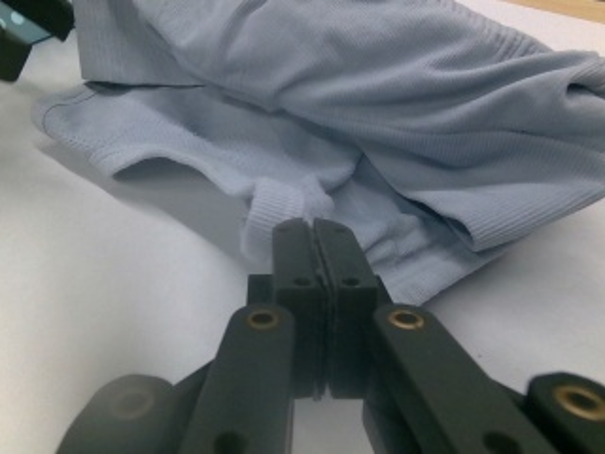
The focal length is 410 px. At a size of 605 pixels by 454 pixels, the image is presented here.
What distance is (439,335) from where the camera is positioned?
68mm

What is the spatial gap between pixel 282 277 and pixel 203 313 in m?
0.092

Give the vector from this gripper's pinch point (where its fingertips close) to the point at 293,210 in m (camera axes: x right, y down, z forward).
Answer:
(-0.004, -0.012, 0.042)

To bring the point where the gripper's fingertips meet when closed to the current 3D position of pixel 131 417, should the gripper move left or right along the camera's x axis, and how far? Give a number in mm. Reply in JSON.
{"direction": "left", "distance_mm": 22}

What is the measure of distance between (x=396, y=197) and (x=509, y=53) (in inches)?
2.77

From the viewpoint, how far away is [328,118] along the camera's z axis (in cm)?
18.0

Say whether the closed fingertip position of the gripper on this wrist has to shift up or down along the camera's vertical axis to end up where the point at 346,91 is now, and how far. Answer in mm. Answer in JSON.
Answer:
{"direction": "up", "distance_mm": 62}

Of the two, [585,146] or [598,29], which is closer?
[585,146]

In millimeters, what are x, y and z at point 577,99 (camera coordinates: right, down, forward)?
(81, -38, 126)

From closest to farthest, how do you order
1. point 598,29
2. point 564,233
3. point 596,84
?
point 596,84, point 564,233, point 598,29

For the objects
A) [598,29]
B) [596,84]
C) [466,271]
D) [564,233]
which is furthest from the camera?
[598,29]

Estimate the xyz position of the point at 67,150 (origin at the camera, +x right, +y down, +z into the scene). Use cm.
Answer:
(-14.0, -4.6, 23.4)

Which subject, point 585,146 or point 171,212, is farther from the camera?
point 171,212

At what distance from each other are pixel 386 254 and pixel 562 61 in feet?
0.279

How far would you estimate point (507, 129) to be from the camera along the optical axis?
145mm

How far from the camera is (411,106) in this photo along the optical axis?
162 mm

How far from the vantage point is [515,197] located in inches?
5.94

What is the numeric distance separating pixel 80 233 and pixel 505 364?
189 millimetres

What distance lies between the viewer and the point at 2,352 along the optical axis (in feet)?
0.496

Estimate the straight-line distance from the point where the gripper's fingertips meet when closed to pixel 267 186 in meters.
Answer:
0.059

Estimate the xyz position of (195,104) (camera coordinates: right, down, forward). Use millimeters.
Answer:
(-60, -69, 227)

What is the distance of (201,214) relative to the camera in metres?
0.199

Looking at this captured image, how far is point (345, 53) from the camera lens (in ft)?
0.554

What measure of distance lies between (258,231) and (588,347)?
0.416ft

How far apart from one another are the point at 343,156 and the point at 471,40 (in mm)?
72

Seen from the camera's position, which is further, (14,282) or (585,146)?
(14,282)

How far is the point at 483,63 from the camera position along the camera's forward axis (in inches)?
5.66
